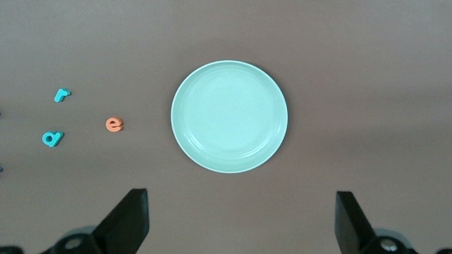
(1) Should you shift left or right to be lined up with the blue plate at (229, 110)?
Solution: left
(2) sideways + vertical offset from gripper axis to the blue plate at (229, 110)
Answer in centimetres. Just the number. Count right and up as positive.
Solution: [-5, -4]
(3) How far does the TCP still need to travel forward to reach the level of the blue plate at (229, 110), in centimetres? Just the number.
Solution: 40
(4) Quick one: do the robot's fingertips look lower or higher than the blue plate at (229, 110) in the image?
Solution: lower
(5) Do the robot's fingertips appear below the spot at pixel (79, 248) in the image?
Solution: no
